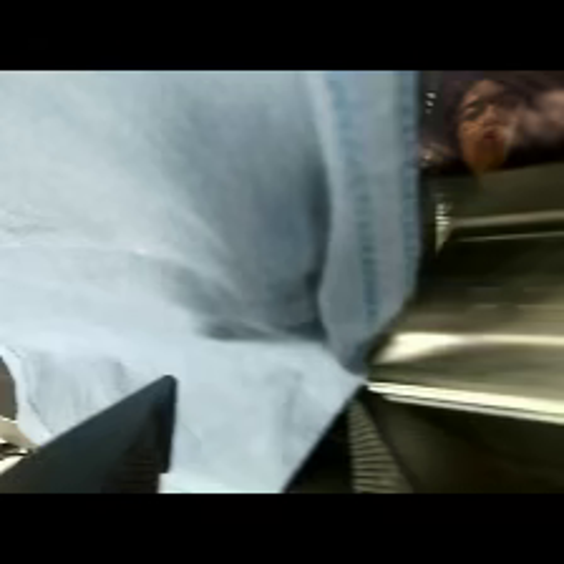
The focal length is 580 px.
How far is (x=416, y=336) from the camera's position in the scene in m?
0.15

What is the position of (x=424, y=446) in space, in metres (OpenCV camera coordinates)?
(0.043, 0.032, 0.138)

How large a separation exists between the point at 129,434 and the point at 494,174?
103 millimetres

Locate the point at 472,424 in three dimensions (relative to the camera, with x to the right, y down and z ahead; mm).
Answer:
(70, 34, 178)

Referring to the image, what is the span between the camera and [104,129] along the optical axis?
122mm

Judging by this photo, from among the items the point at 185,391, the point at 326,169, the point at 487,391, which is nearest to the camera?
the point at 326,169

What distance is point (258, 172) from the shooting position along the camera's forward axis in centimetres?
11.9

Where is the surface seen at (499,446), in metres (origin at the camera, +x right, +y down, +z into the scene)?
(0.080, 0.042, 0.181)

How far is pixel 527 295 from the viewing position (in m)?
0.12

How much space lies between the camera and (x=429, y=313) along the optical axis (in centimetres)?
13.9

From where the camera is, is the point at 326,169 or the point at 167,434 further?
the point at 167,434

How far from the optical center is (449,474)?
0.13 m

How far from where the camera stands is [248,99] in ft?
0.33

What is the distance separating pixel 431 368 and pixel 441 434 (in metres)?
0.02

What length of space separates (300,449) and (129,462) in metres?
0.08

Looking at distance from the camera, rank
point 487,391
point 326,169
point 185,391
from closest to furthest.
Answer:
1. point 326,169
2. point 487,391
3. point 185,391

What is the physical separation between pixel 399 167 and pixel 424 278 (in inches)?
1.38

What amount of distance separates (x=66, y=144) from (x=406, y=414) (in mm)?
112

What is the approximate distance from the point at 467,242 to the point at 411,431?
0.06 metres

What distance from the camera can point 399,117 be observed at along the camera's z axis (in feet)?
0.30

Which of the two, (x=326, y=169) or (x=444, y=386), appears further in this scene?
(x=444, y=386)

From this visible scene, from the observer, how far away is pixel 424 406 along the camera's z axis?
179 mm
